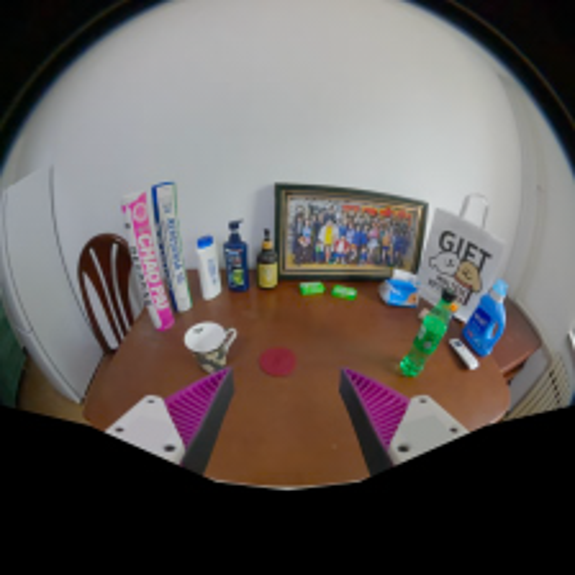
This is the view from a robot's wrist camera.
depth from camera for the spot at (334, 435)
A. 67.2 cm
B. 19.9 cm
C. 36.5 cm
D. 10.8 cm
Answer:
C
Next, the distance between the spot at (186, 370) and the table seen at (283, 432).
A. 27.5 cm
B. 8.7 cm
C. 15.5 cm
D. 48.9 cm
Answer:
A
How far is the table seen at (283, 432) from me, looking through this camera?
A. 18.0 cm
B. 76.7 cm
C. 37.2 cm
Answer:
C
